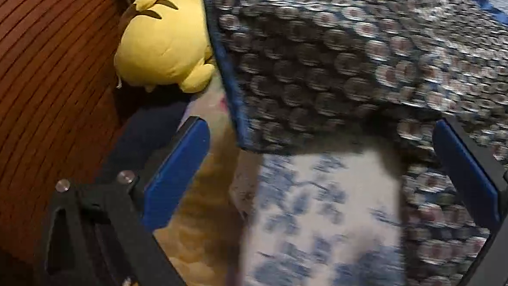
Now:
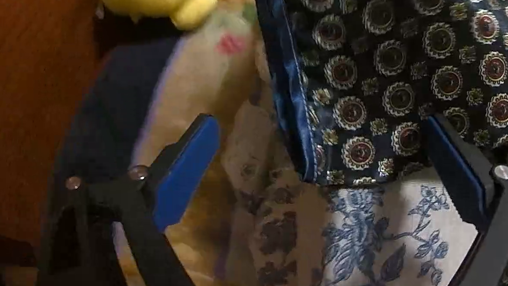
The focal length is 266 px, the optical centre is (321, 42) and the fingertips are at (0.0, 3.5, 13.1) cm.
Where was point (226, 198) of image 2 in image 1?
[233, 220]
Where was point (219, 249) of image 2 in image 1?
[230, 266]
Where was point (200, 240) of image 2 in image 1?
[214, 259]
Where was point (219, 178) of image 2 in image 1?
[226, 203]
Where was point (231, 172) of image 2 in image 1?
[235, 198]
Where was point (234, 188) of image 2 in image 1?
[239, 210]
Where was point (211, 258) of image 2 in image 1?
[223, 275]
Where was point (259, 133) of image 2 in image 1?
[251, 167]
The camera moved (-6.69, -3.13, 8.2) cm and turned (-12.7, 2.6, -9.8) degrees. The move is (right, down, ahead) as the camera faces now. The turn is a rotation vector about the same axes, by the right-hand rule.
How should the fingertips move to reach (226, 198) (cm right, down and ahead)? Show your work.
In image 1: (233, 220)
Lens distortion: too large to triangulate
Estimated depth ≈ 26.8 cm
Right of the camera ≈ -11.5 cm
Down from the camera ≈ 19.0 cm
From the fingertips = (right, down, depth) - fingertips = (-11.5, 19.0, 26.8) - (0.0, 3.5, 13.1) = (-11.5, 15.5, 13.7) cm
Would closing now pinch that exact spot? no
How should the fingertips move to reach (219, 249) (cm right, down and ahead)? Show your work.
In image 1: (230, 266)
Lens distortion: noticeable, but triangulation still works here
With the camera's turn undone = (230, 266) rotated by (12.7, -2.6, 9.8) degrees = (202, 167)
Shift in y = 167 - 249 = -82 px
Pixels from centre = 167 - 42 = 125 px
Depth = (focal length · move down - pixels from centre · move ahead) / shift = (266 · (-3.13) - 125 · 8.2) / (-82) = (-832.58 - 1025) / (-82) = -1857.58 / (-82) = 22.7 cm
Right of the camera ≈ -12.2 cm
Down from the camera ≈ 24.7 cm
From the fingertips = (right, down, depth) - fingertips = (-12.2, 24.7, 22.7) - (0.0, 3.5, 13.1) = (-12.2, 21.2, 9.6) cm
Would closing now pinch that exact spot? no
